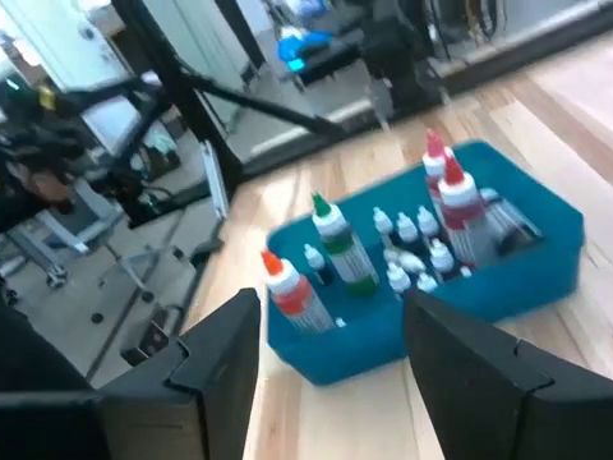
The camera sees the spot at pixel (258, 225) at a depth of 26 inches.
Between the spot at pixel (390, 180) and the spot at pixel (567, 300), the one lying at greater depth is the spot at pixel (390, 180).
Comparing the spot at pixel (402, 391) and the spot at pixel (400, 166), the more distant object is the spot at pixel (400, 166).
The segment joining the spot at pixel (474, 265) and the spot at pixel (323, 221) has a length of 5 inches.
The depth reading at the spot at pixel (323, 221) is 15 inches.
